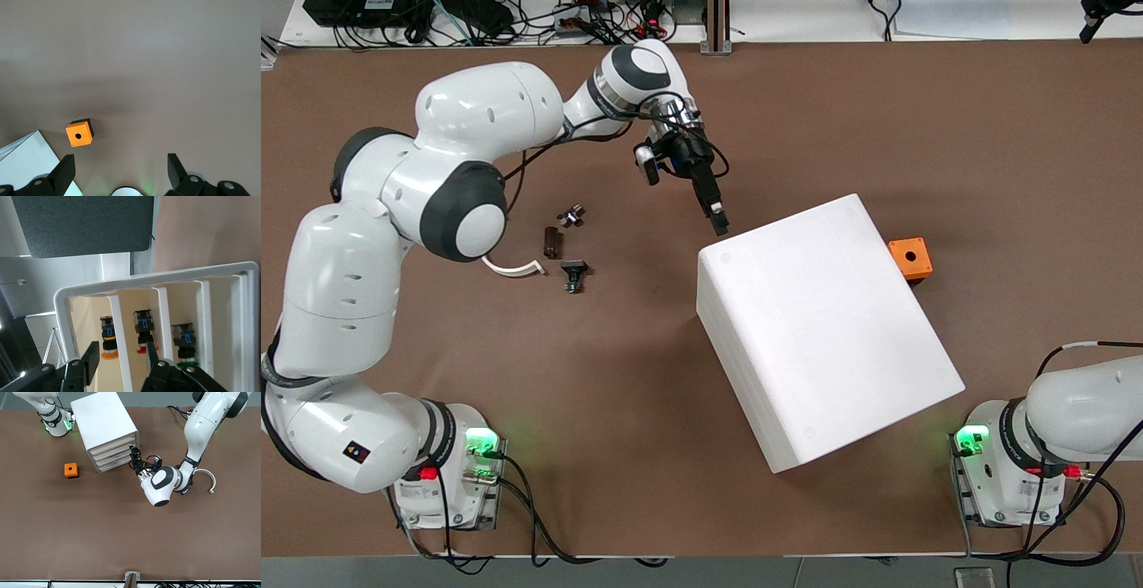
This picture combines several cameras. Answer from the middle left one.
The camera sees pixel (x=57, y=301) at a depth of 0.184 meters.
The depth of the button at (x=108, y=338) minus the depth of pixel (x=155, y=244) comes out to -0.356 meters.
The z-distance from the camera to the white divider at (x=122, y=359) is 0.220 meters.
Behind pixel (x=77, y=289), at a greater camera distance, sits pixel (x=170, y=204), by 0.303 meters.
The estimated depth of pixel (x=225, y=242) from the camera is 0.300 meters.
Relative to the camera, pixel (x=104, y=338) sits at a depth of 0.291 meters.
